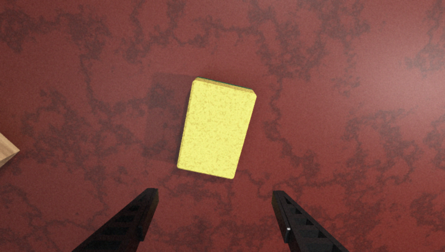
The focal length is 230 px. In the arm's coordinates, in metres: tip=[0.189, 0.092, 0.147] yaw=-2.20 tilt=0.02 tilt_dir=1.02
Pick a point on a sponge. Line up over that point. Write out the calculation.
Sponge: at (215, 127)
Where the gripper would land: (219, 126)
Error right in the image: about -0.003 m
Error up in the image: about -0.001 m
Image right, in the arm's axes = (cos(yaw), sin(yaw)) = (cos(-2.20), sin(-2.20)) = (-0.589, -0.808)
Image up, in the arm's axes = (-sin(yaw), cos(yaw)) = (0.808, -0.589)
Move = error right * image right + error up * image up = -0.003 * (-0.589, -0.808) + (-0.001) * (0.808, -0.589) = (0.001, 0.003) m
Goal = tip + move = (0.189, 0.092) + (0.001, 0.003) = (0.190, 0.095) m
Distance to move = sqrt(0.001^2 + 0.003^2) = 0.003 m
Lined up to begin with (within 0.02 m)? 0.003 < 0.02, so yes
